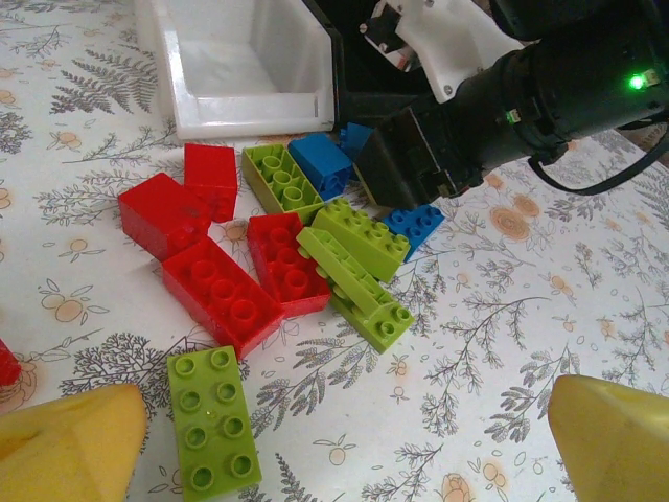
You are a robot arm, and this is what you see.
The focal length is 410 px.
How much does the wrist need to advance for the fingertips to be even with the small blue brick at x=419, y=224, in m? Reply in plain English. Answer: Moving straight along its axis, the tool tip reaches the level of the small blue brick at x=419, y=224 after 0.21 m.
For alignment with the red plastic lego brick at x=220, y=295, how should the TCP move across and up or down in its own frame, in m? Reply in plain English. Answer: The alignment correction needed for the red plastic lego brick at x=220, y=295 in gripper coordinates is 0.07 m to the left and 0.04 m down.
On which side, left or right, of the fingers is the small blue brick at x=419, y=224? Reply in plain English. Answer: With the gripper as reference, the small blue brick at x=419, y=224 sits to the right.
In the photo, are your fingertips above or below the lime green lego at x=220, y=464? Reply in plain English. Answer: The fingertips appear above the lime green lego at x=220, y=464 in the photo.
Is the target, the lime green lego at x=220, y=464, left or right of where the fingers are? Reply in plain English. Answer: Relative to the gripper, the lime green lego at x=220, y=464 is on the left.
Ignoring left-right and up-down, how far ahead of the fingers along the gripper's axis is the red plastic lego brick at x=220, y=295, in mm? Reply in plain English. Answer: Projected onto the approach axis, the distance from the fingertips to the red plastic lego brick at x=220, y=295 comes to 117 mm.
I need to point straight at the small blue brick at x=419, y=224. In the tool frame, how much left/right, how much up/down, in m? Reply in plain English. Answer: The sideways and vertical offset from the gripper's axis to the small blue brick at x=419, y=224 is 0.06 m to the right and 0.04 m down.
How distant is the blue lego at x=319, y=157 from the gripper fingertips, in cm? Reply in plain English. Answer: The separation between the fingertips and the blue lego at x=319, y=157 measures 22 cm.
